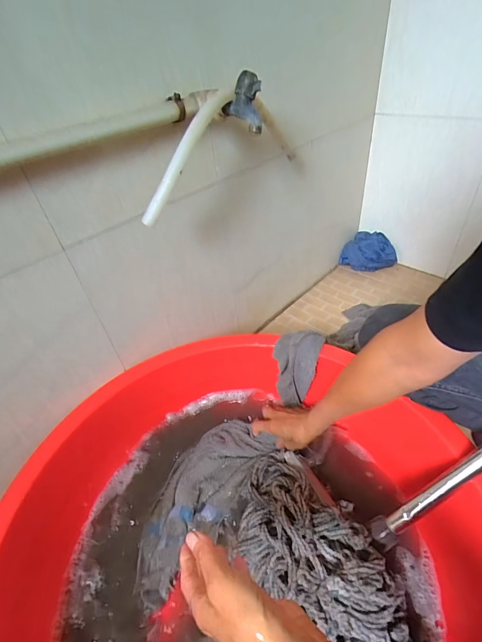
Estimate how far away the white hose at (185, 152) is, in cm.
42.8
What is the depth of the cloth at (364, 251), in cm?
111.2
